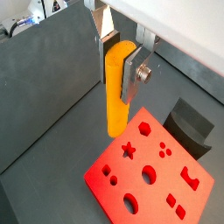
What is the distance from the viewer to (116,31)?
0.464ft

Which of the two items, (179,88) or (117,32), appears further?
(179,88)

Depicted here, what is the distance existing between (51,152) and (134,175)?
238 mm

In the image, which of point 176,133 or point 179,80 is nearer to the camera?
point 176,133

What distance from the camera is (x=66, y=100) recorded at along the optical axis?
440mm

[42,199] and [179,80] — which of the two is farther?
[179,80]

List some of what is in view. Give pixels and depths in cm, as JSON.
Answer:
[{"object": "red block", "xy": [150, 171], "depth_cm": 35.1}, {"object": "slim orange-yellow oval peg", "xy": [116, 92], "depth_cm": 15.0}]

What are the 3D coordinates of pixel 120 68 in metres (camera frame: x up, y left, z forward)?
(0.032, -0.010, 0.130)

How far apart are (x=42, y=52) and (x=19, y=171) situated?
254mm

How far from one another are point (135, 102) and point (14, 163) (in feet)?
1.30

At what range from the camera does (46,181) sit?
1.178ft

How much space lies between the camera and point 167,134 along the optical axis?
37.9cm

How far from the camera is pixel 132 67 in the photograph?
0.12 metres

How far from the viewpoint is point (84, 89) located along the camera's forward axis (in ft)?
1.56

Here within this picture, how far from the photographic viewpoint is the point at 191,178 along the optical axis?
33.1 cm

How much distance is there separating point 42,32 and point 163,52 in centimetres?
46.6

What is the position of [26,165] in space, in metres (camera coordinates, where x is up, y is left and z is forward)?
(-0.109, 0.227, 0.373)

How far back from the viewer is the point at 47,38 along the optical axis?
0.40m
